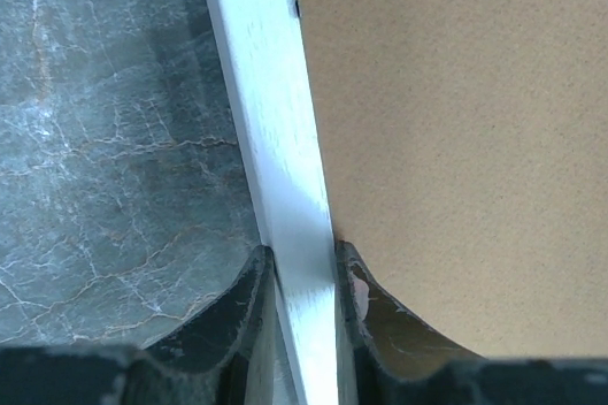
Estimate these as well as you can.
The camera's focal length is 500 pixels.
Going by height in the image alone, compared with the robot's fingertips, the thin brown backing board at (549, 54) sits higher.
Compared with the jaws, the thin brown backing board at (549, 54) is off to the right.
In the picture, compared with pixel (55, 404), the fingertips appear higher.
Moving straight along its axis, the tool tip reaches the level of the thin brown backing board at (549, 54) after 51 mm.
